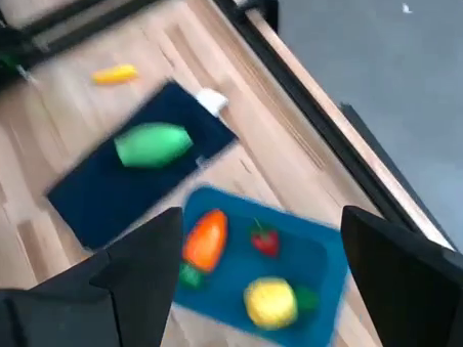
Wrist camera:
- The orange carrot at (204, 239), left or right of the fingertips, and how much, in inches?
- 1.8 in left.
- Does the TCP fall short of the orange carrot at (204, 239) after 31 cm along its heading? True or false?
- False.
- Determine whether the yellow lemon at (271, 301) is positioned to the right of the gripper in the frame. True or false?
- True.
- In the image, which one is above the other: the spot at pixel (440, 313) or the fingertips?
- The fingertips.
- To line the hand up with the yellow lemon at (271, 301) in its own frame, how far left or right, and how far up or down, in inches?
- 1.1 in right, 7.7 in down.
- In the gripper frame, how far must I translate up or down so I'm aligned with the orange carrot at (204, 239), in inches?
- 6.3 in down.
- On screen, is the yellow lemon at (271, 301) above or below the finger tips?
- Below.
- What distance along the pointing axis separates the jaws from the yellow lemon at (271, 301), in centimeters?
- 17.3 cm.
